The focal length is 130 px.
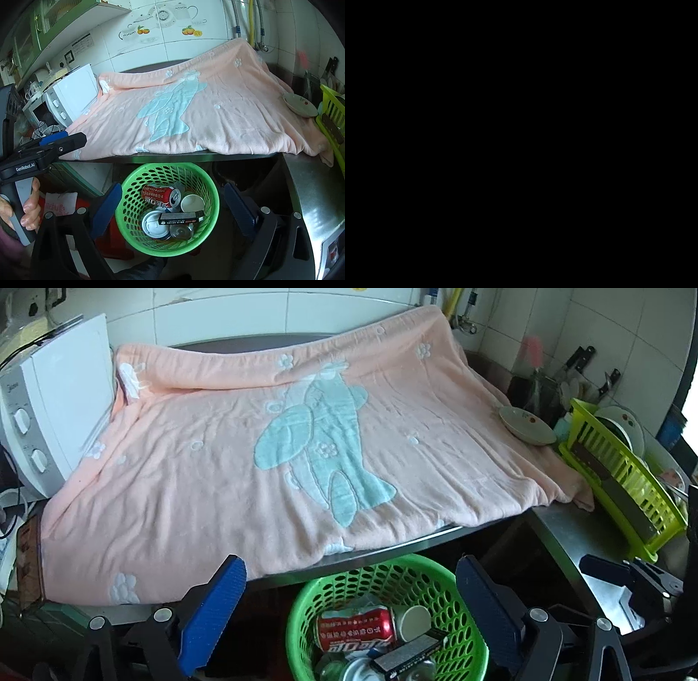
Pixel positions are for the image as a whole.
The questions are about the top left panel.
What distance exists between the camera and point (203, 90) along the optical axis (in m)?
0.524

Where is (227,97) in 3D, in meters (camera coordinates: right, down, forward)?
(0.213, -0.190, 0.459)

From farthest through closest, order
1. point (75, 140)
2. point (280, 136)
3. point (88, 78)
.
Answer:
point (88, 78) → point (280, 136) → point (75, 140)

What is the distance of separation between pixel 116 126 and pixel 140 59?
1.427ft

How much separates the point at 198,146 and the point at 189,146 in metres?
0.019

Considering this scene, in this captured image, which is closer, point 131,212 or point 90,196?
point 131,212

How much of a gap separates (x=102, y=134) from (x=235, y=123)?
43.9 cm

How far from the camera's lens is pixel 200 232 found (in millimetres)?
258

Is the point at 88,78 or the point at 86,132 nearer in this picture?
the point at 86,132

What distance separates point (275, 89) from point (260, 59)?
0.191 metres

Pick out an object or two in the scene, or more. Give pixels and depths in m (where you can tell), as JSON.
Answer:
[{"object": "silver can", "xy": [180, 232], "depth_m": 0.323}, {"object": "bowl", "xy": [299, 105]}, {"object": "green basket", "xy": [207, 187], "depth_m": 0.328}, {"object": "white lid", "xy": [153, 224], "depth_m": 0.346}, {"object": "paper cup", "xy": [192, 203], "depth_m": 0.365}, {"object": "white microwave", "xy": [69, 97], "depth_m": 0.451}]

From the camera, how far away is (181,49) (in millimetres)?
547

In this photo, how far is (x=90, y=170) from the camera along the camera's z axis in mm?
626

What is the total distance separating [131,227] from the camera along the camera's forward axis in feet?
1.017

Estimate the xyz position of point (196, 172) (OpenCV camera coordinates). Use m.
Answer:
(0.066, 0.070, 0.353)

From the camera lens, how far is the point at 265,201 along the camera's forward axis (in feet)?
1.346

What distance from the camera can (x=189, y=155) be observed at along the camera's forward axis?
314 millimetres

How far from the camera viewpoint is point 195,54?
22.04 inches
